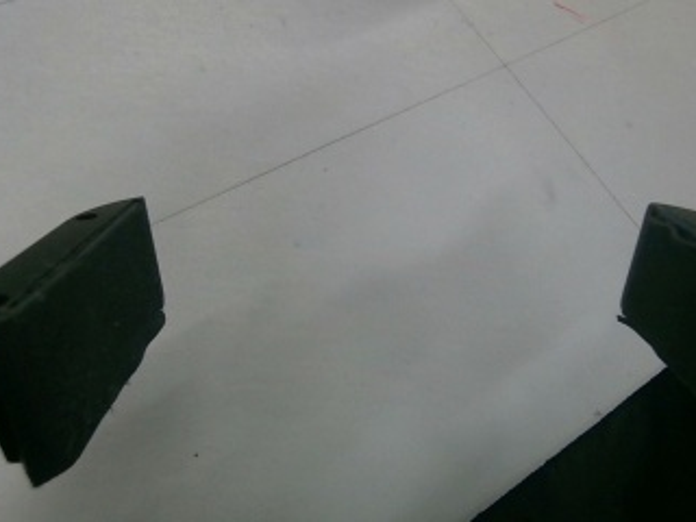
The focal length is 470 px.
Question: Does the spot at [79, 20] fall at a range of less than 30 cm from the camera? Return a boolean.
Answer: True

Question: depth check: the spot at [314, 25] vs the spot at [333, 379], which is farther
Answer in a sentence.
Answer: Comparing the spot at [333, 379] and the spot at [314, 25], the more distant object is the spot at [314, 25].

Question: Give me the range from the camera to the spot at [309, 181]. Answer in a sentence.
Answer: The spot at [309, 181] lies at roughly 13.9 cm from the camera.

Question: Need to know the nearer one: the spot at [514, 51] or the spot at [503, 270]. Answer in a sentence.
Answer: Of the spot at [514, 51] and the spot at [503, 270], the camera is closer to the spot at [503, 270].

